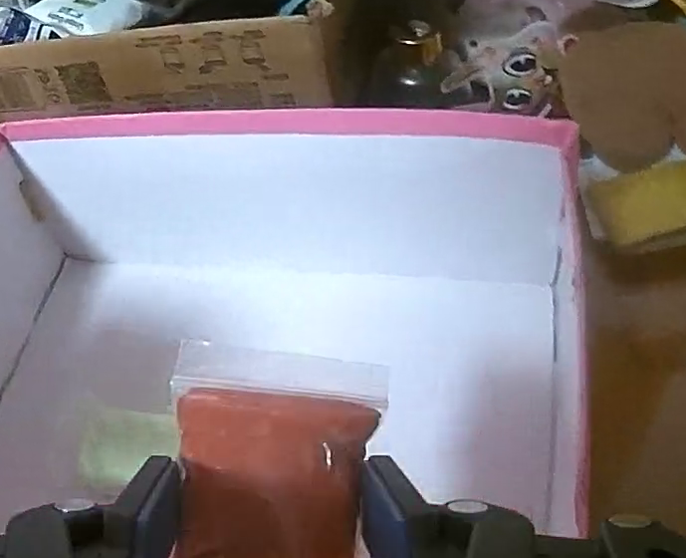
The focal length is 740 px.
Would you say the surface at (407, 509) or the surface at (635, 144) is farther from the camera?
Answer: surface at (635, 144)
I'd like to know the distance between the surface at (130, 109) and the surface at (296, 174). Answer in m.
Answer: 0.101
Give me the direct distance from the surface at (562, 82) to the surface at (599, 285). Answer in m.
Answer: 0.107
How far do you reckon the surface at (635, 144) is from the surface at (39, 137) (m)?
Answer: 0.305
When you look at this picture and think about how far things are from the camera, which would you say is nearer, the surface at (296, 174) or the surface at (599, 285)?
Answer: surface at (296, 174)
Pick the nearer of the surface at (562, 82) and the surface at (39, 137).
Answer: surface at (39, 137)
